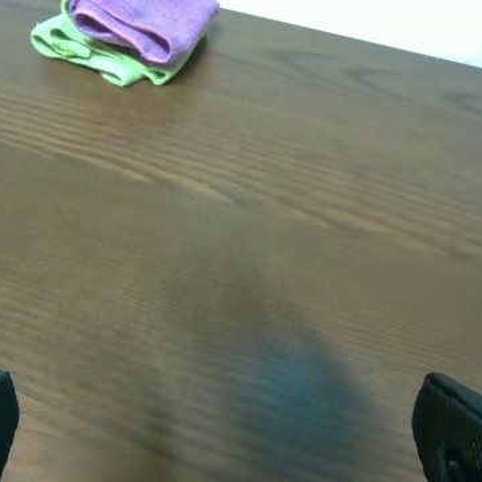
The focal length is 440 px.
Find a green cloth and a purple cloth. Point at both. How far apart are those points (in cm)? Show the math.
Green cloth: at (58, 40), depth: about 39.5 cm
Purple cloth: at (157, 27), depth: about 37.1 cm
Difference in the image plane: about 9.4 cm
Depth difference = 39.5 - 37.1 = 2.4 cm
Distance = sqrt(difference in the image plane^2 + depth difference^2) = sqrt(9.4^2 + 2.4^2) = 9.7 cm
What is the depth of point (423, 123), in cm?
42.8
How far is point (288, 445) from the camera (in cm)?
21.0
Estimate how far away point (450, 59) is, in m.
0.551
